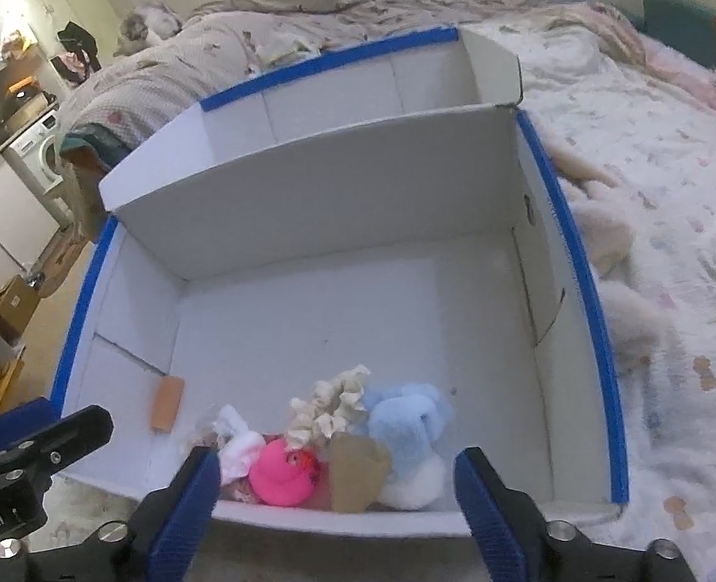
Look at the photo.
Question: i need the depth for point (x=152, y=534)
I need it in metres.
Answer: 0.063

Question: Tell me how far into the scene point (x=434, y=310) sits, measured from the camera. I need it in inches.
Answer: 11.5

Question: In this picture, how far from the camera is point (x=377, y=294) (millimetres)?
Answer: 314

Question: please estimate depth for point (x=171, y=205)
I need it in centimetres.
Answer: 29.5

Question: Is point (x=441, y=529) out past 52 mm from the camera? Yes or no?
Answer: Yes

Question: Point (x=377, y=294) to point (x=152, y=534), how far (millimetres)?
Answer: 263

